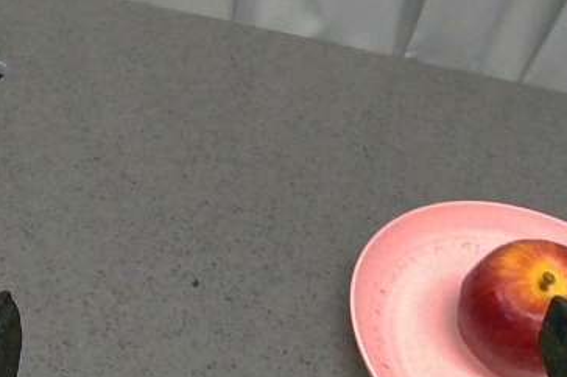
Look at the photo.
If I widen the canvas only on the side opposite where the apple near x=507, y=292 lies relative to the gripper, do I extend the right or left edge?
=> left
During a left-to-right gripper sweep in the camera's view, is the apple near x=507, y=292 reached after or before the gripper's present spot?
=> after
